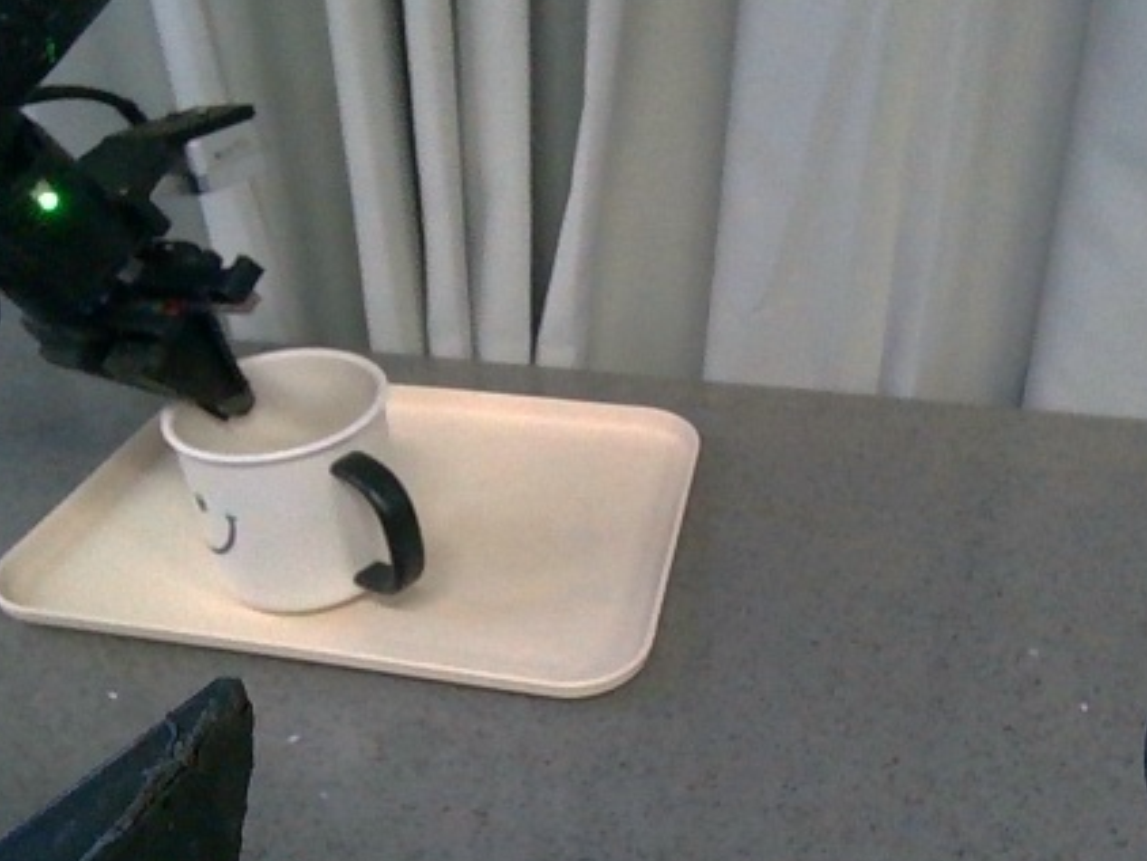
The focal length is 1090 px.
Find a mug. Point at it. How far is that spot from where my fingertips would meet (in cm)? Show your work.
Where the fingertips would meet: at (697, 717), depth ≈ 10.0 cm
Mug: at (305, 522), depth ≈ 44.0 cm
Forward = object depth − fingertip depth = 44.0 − 10.0 = 34.0 cm
Right of the fingertips ≈ -13.2 cm
Down from the fingertips ≈ -0.3 cm
Straight-line distance = √(forward² + right² + down²) = √(34.0² + (-13.2)² + (-0.3)²) = 36.5 cm
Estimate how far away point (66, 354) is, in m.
0.427
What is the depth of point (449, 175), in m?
0.632
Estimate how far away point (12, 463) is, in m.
0.597
